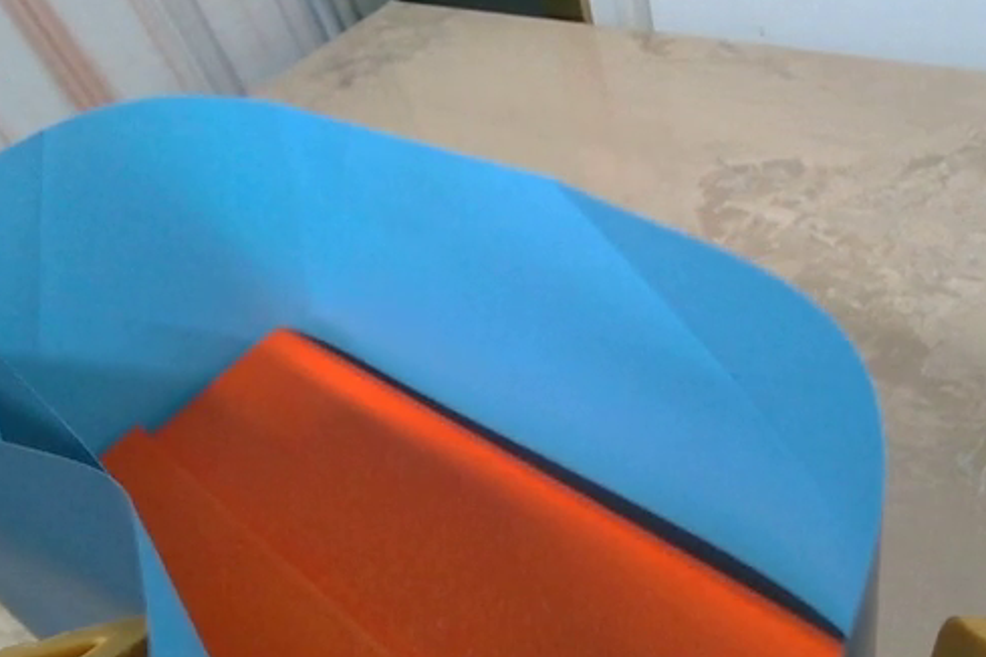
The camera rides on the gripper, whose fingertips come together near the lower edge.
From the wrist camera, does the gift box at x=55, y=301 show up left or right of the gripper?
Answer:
left
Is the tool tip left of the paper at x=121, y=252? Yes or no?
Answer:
no
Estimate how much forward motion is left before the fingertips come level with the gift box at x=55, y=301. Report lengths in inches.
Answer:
2.8 in
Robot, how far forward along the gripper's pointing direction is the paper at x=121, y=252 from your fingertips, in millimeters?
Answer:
78 mm
